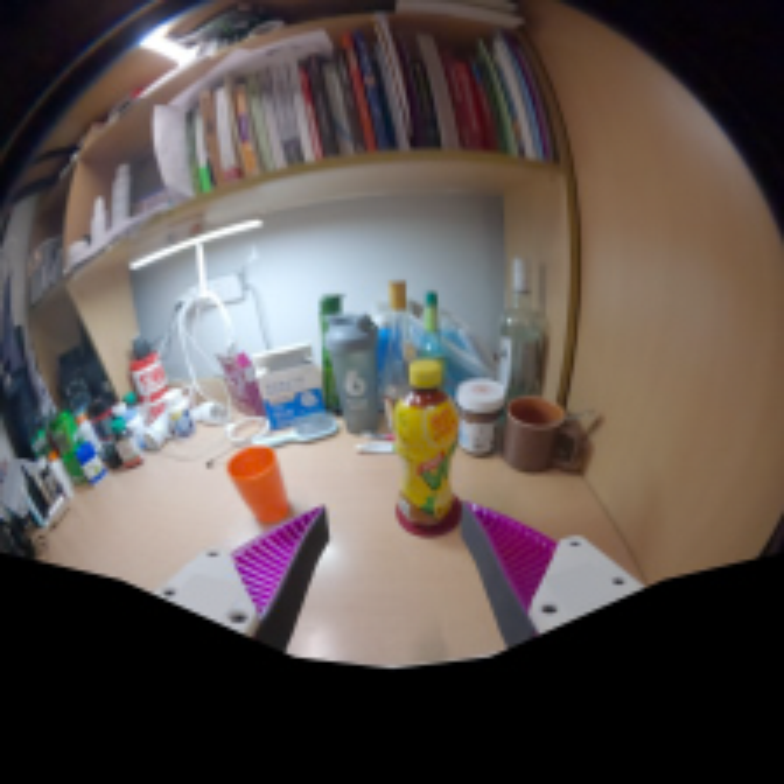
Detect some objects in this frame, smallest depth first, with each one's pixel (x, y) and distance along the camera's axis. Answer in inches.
- yellow bottle: [425, 421], 11.4 in
- brown mug: [540, 435], 16.0 in
- orange plastic cup: [253, 470], 16.0 in
- clear glass bottle: [523, 327], 18.8 in
- gray shaker bottle: [351, 337], 19.4 in
- green bottle: [330, 306], 22.0 in

